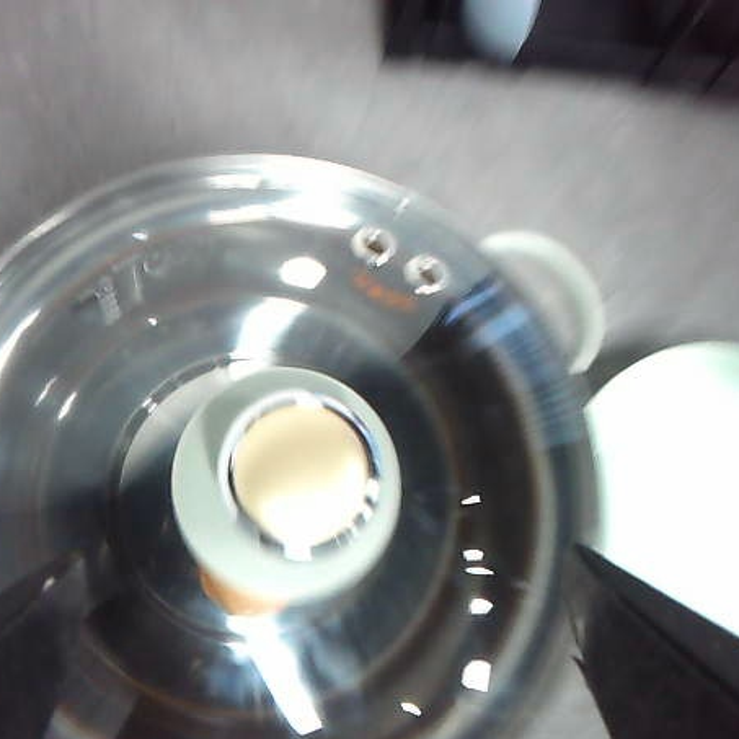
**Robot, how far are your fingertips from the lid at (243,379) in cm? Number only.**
11.5

